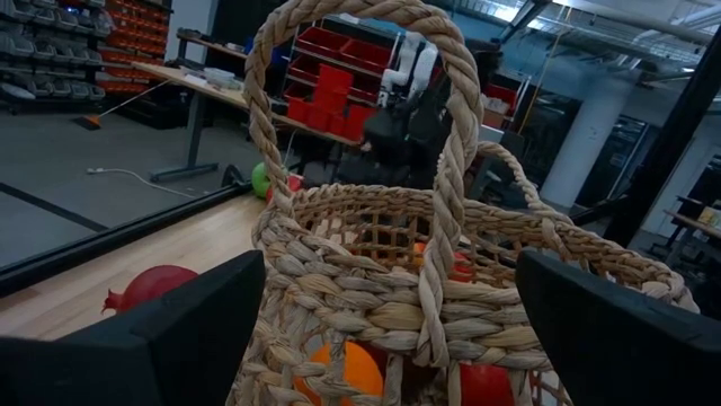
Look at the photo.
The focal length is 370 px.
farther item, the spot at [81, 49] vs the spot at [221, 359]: The spot at [81, 49]
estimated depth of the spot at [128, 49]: 4.3 m
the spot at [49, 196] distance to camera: 2.2 m
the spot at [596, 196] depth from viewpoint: 5.2 m
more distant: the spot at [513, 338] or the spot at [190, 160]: The spot at [190, 160]
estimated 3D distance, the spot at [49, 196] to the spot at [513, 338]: 2.8 m
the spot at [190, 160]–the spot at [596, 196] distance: 5.2 m
